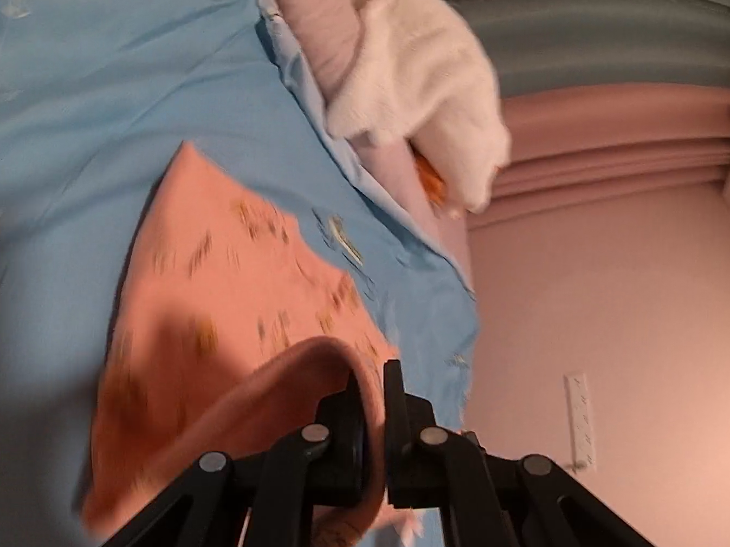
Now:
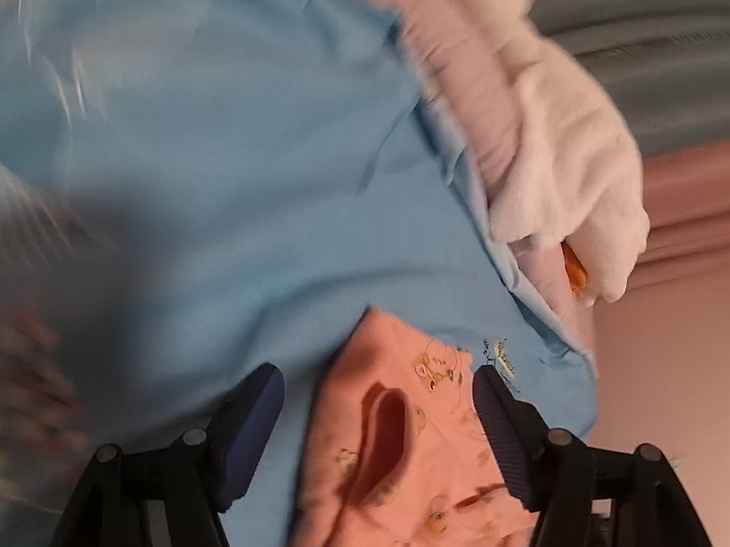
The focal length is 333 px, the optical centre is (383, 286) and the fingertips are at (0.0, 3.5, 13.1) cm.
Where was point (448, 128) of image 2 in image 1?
[283, 38]
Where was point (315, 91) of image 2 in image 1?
[165, 7]
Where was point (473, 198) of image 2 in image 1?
[308, 98]
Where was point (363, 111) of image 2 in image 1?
[203, 21]
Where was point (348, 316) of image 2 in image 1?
[167, 151]
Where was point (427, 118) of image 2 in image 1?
[266, 32]
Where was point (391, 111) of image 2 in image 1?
[232, 25]
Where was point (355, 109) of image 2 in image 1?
[196, 19]
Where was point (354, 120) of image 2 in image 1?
[193, 27]
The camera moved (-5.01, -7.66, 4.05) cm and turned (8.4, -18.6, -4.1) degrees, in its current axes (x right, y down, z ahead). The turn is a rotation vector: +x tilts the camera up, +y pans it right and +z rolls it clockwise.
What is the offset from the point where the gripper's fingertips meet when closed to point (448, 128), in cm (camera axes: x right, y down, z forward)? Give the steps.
Same point in image 1: (283, 38)
Lens distortion: too large to triangulate
Depth ≈ 28.1 cm
Right of the camera ≈ 6.0 cm
Down from the camera ≈ -14.7 cm
Offset = (right, down, depth) - fingertips = (6.0, -14.7, 28.1) - (0.0, 3.5, 13.1) = (6.0, -18.2, 15.0) cm
Would the fingertips close on that exact spot? no
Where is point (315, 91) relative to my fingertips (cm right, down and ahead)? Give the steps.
Same point in image 1: (165, 7)
Lens distortion: too large to triangulate
Depth ≈ 17.0 cm
Right of the camera ≈ -4.0 cm
Down from the camera ≈ -11.5 cm
Offset = (right, down, depth) - fingertips = (-4.0, -11.5, 17.0) - (0.0, 3.5, 13.1) = (-4.0, -15.0, 3.9) cm
Would the fingertips close on that exact spot? no
